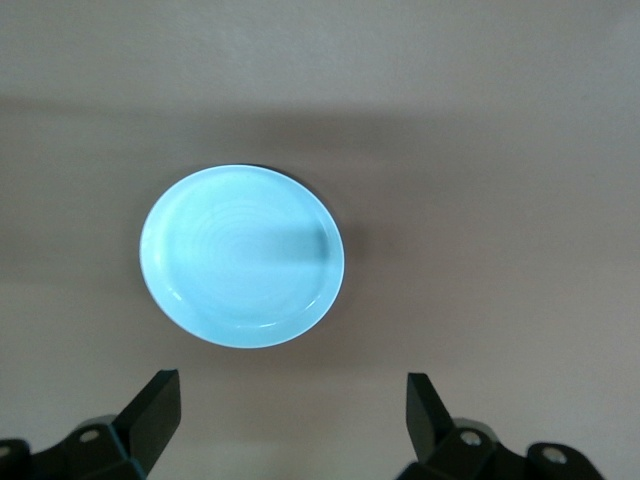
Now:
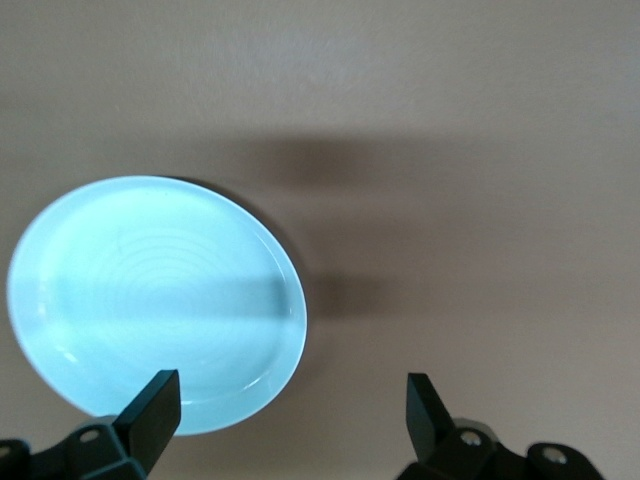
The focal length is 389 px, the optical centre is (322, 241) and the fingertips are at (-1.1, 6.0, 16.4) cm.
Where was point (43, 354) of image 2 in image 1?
[159, 292]
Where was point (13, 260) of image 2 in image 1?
[144, 227]
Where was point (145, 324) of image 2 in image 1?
[228, 269]
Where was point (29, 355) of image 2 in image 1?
[151, 292]
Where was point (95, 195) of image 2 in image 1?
[198, 178]
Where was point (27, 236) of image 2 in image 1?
[153, 210]
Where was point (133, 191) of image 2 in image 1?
[224, 174]
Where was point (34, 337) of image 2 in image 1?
[154, 280]
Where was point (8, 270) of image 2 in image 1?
[141, 234]
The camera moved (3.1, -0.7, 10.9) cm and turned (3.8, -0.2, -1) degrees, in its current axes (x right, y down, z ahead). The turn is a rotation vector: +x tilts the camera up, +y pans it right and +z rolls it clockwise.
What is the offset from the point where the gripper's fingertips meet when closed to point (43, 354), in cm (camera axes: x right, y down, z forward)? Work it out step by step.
Same point in image 1: (159, 292)
Lens distortion: small
Without the rotation = (159, 292) rotated by (-3.8, 0.2, 1) degrees = (158, 316)
Shift in x = 158 - 43 = 115 px
Pixels from centre = 158 - 322 = -164 px
Depth = (focal length * move right - pixels from centre * move ahead) / shift = (389 * 3.1 - (-164) * 10.9) / 115 = (1205.9 - (-1787.6)) / 115 = 2993.5 / 115 = 26.0 cm
Right of the camera ≈ -18.9 cm
Down from the camera ≈ 7.7 cm
Offset = (right, down, depth) - fingertips = (-18.9, 7.7, 26.0) - (-1.1, 6.0, 16.4) = (-17.8, 1.7, 9.6) cm
Between the fingers? no
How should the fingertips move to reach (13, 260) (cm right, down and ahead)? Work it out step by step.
Same point in image 1: (144, 227)
Lens distortion: small
Without the rotation = (144, 227) rotated by (-3.8, 0.2, 1) degrees = (146, 250)
Shift in x = 146 - 13 = 133 px
Pixels from centre = 146 - 322 = -176 px
Depth = (focal length * move right - pixels from centre * move ahead) / shift = (389 * 3.1 - (-176) * 10.9) / 133 = (1205.9 - (-1918.4)) / 133 = 3124.3 / 133 = 23.5 cm
Right of the camera ≈ -19.0 cm
Down from the camera ≈ 1.2 cm
Offset = (right, down, depth) - fingertips = (-19.0, 1.2, 23.5) - (-1.1, 6.0, 16.4) = (-17.9, -4.8, 7.1) cm
Between the fingers? no
